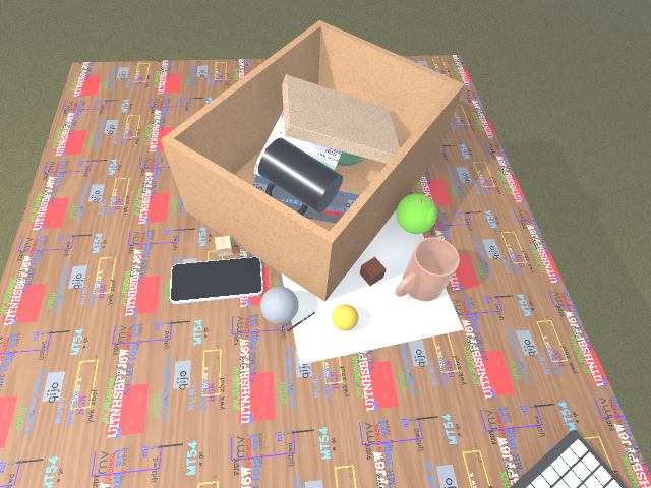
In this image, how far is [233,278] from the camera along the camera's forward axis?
69.9 centimetres

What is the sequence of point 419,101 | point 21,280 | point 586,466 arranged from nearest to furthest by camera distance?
1. point 586,466
2. point 21,280
3. point 419,101

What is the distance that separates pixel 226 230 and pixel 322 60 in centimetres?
40.2

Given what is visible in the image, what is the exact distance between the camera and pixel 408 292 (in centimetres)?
68.6

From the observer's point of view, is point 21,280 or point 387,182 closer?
point 387,182

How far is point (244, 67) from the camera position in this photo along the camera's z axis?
1.006 meters

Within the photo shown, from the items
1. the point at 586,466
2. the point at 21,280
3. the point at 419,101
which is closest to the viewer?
the point at 586,466

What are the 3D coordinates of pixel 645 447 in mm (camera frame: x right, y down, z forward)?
(1000, 637, 1369)

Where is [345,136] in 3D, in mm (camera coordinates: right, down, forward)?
(32, -175, 714)

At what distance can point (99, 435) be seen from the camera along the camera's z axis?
0.572 metres

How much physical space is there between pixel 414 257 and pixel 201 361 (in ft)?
1.130

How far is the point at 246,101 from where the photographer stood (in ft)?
2.422

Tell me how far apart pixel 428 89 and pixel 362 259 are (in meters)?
0.324

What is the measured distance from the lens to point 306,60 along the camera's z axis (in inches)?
32.77

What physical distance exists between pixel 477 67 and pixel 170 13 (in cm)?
177.3

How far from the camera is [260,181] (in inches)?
30.36

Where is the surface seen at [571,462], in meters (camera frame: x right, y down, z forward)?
(0.319, 0.283, 0.569)

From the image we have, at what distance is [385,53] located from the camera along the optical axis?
30.55 inches

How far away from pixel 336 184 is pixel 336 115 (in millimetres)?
152

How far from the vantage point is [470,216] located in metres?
0.804

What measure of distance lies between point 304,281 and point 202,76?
578 mm

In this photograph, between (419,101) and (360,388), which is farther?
(419,101)
